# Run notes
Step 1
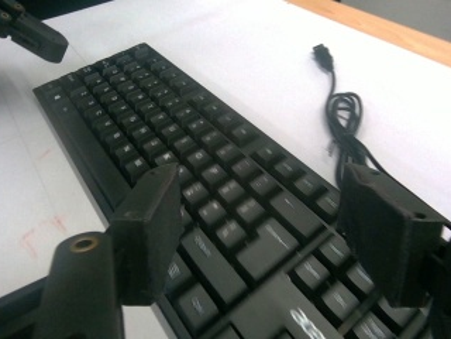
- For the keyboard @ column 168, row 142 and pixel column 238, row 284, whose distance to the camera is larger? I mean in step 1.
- the keyboard @ column 168, row 142
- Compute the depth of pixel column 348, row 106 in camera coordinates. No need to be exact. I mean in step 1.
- 28 cm
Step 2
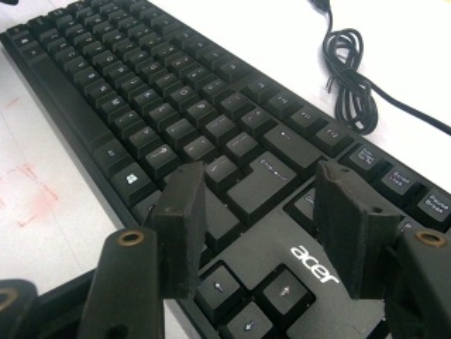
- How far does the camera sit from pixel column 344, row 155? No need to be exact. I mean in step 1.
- 24 cm
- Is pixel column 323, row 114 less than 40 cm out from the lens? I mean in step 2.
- yep
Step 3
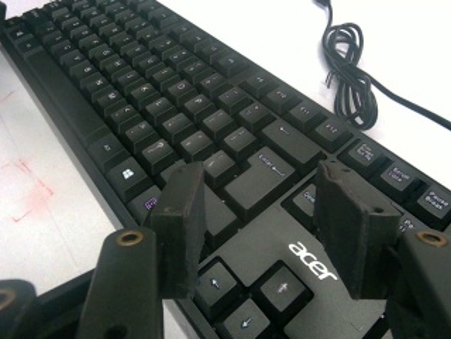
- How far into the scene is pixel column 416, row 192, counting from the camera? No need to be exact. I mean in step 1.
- 22 cm
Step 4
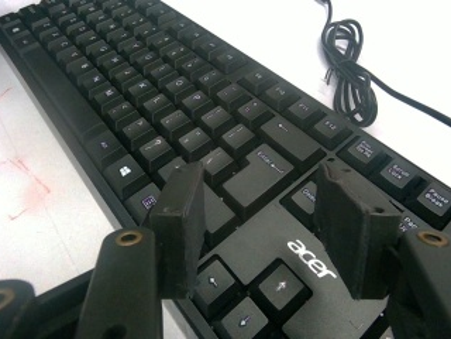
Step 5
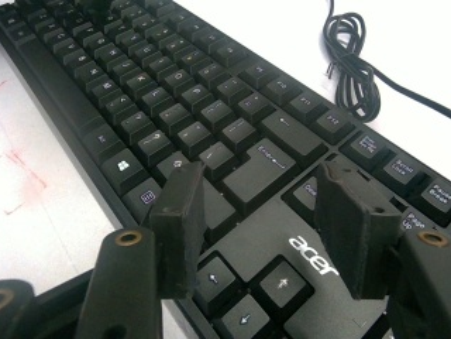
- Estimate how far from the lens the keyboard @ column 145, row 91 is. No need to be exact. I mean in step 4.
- 19 cm
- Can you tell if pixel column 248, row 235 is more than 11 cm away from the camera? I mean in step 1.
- yep
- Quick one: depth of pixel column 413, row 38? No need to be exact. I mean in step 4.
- 25 cm
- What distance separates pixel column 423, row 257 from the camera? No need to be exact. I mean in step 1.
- 7 cm
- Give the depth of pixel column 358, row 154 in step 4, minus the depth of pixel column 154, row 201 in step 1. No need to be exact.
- 7 cm
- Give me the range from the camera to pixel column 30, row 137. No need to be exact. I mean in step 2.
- 21 cm
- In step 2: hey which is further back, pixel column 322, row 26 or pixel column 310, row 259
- pixel column 322, row 26
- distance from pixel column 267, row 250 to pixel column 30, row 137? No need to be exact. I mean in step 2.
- 18 cm
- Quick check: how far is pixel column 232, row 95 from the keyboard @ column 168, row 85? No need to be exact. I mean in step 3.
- 4 cm
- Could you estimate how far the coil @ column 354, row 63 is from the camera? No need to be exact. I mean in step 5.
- 20 cm
